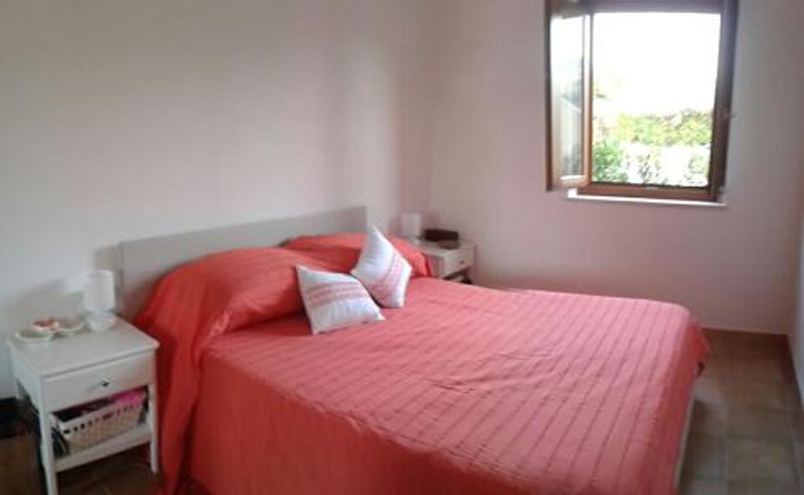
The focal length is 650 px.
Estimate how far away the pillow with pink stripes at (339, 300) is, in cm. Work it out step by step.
Edge pixels: (304, 308), (380, 308)
Real size ≈ 32.2 cm
Size in the image = 380 − 304 = 76 px
Distance from the camera = focal length × real size / size in the image = 650 × 32.2 / 76 = 275.4 cm
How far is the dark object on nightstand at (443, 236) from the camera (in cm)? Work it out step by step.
Edge pixels: (422, 235), (459, 235)
Real size ≈ 25.2 cm
Size in the image = 459 − 422 = 37 px
Distance from the camera = focal length × real size / size in the image = 650 × 25.2 / 37 = 442.7 cm
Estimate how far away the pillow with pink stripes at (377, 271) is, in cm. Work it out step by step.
Edge pixels: (372, 225), (400, 307)
Real size ≈ 40.6 cm
Size in the image = √((400 − 372)² + (307 − 225)²) = 87 px
Distance from the camera = focal length × real size / size in the image = 650 × 40.6 / 87 = 303.3 cm
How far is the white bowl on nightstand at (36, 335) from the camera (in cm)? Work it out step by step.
Edge pixels: (14, 335), (53, 335)
Real size ≈ 13.9 cm
Size in the image = 53 − 14 = 39 px
Distance from the camera = focal length × real size / size in the image = 650 × 13.9 / 39 = 231.7 cm
